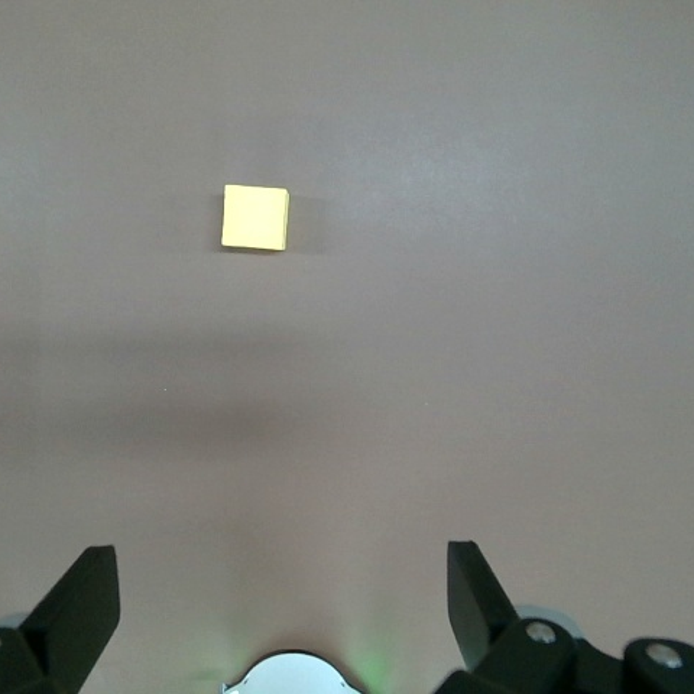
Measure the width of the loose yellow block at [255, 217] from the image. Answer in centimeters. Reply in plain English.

The breadth of the loose yellow block at [255, 217] is about 6.5 cm.

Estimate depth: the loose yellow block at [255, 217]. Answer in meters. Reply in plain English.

In camera coordinates, the loose yellow block at [255, 217] has a depth of 0.561 m.

